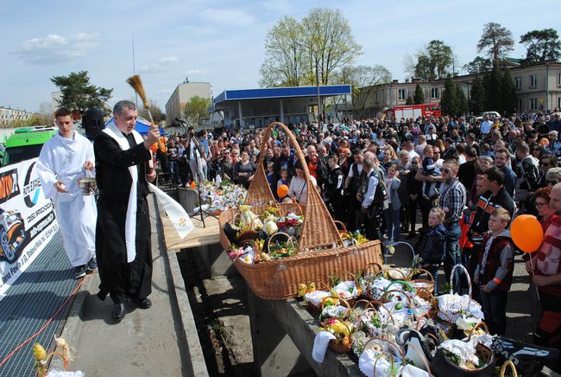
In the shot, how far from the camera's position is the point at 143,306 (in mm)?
4637

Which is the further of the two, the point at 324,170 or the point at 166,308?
the point at 324,170

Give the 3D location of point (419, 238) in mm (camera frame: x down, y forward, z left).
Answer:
(903, 7668, -2520)

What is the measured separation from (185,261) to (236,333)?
3.66 metres

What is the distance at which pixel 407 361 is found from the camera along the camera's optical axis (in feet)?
8.16

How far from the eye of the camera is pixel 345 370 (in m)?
2.68

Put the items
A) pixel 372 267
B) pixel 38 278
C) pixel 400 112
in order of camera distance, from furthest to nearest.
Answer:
pixel 400 112 → pixel 38 278 → pixel 372 267

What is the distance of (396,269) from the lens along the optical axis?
380cm

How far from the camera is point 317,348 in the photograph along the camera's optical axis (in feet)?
9.61

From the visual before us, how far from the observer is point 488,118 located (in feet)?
60.2

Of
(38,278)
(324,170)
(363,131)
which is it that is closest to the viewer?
(38,278)

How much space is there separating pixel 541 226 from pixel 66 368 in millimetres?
4113

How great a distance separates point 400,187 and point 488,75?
5418cm

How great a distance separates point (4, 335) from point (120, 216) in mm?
1587

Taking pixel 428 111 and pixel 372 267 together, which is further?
pixel 428 111

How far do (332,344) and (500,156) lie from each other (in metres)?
4.85

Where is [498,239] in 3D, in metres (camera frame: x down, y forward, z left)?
(0.49, 4.02, -2.08)

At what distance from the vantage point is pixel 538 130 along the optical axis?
44.5 feet

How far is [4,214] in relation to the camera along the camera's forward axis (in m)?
5.79

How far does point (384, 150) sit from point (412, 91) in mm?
63044

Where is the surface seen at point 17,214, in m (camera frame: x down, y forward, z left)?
(0.38, 6.27, 3.91)

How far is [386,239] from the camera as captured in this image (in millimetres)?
8156

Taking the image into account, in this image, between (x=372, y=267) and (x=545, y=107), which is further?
(x=545, y=107)
